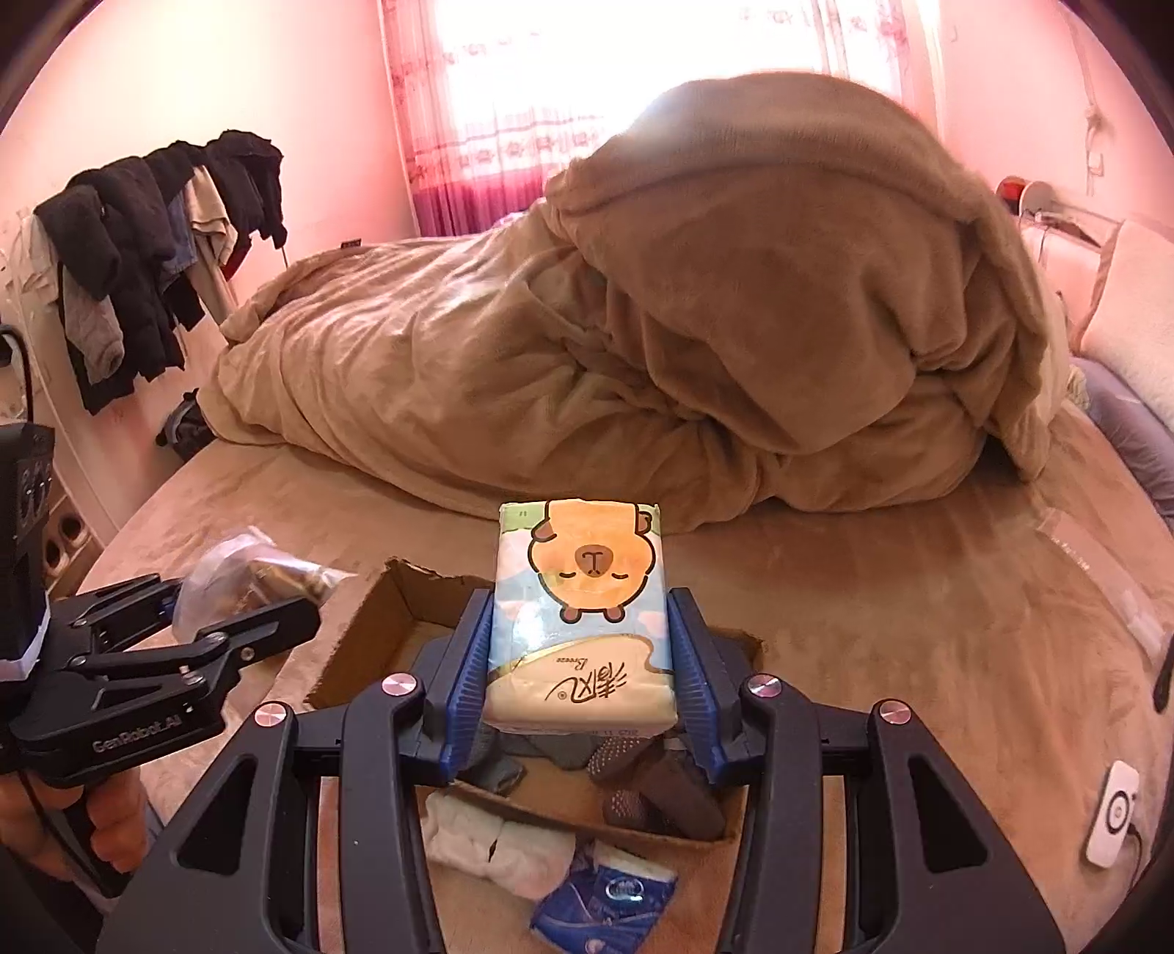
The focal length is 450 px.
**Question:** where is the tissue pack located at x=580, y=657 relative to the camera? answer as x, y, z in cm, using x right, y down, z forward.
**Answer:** (0.0, 4.1, 10.0)

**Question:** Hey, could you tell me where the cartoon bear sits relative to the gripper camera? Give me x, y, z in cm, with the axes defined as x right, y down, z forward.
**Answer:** (0.3, 1.9, 11.8)

